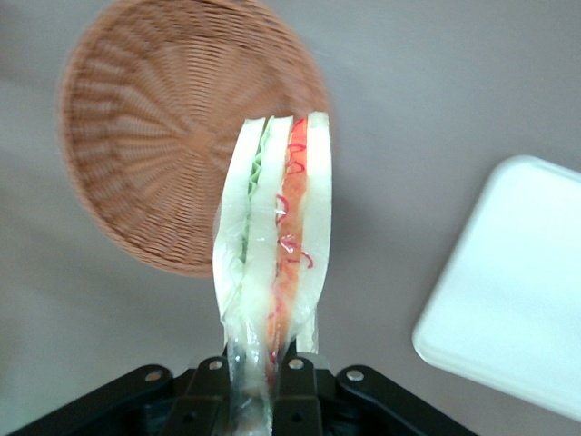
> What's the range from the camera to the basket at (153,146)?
40.8 centimetres
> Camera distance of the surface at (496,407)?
45.3 centimetres
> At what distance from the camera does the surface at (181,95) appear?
39.1 centimetres
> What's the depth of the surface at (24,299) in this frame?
50.0 centimetres
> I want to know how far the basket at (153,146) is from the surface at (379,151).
25.8 centimetres
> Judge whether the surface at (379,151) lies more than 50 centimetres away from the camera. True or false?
false
